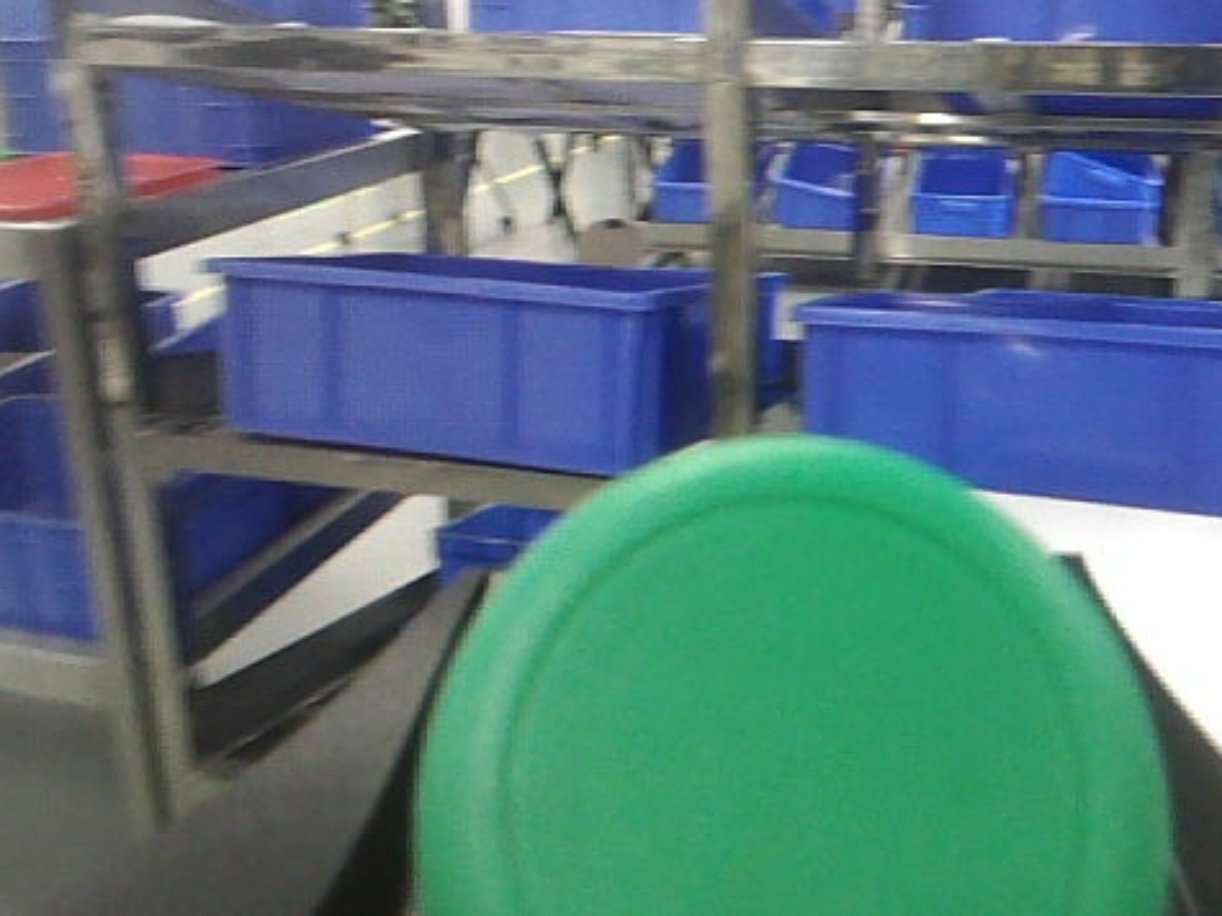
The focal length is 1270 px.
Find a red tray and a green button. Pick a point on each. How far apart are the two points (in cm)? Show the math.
Red tray: at (21, 189), depth ≈ 139.5 cm
Green button: at (793, 729), depth ≈ 7.5 cm
Gap across the image ≈ 82.1 cm
Depth gap = 139.5 − 7.5 = 132.0 cm
Distance = √(gap across the image² + depth gap²) = √(82.1² + 132.0²) = 155.4 cm
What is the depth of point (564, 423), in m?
1.157
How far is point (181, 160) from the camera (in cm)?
162.4
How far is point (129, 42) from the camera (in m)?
1.197
